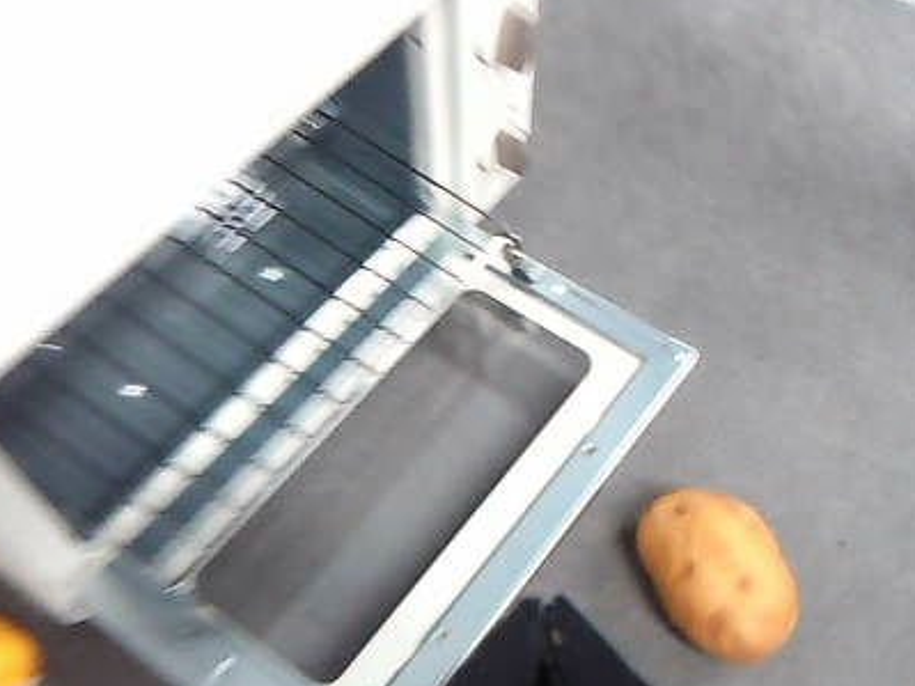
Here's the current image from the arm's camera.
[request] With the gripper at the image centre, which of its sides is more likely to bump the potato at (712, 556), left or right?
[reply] Right.
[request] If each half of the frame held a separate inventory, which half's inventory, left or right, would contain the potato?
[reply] Right.
